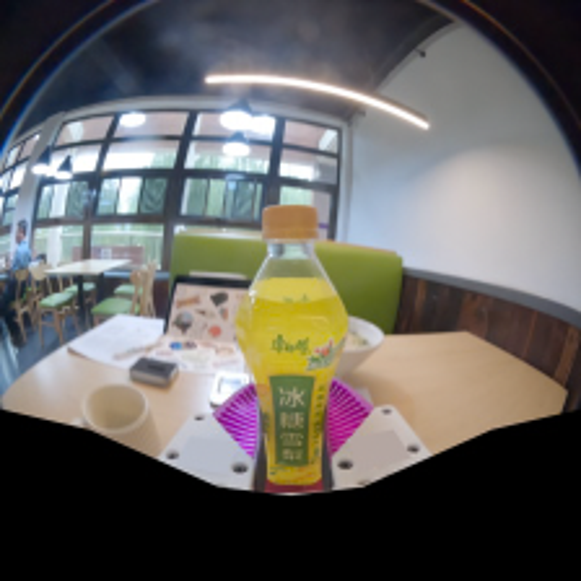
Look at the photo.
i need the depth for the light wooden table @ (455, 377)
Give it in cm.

around 38 cm

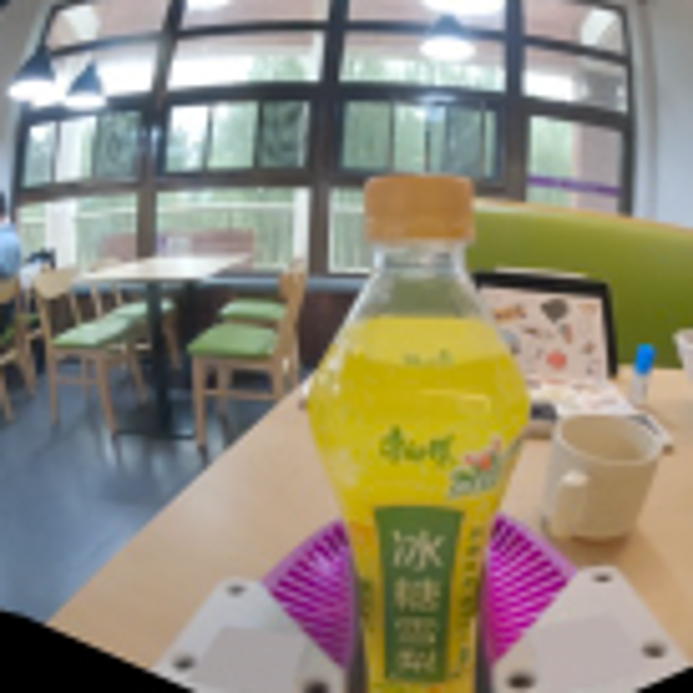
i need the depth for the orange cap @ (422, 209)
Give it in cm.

around 9 cm

